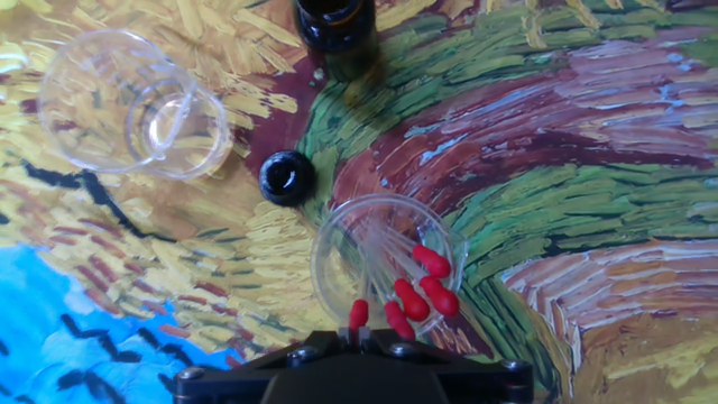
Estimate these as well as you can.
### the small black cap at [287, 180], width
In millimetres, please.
42 mm

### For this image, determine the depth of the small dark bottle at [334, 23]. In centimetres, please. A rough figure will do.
30 cm

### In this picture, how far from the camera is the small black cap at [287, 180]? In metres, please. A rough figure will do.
0.38 m

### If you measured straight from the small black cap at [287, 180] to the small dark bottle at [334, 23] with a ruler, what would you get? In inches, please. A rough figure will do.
5 in

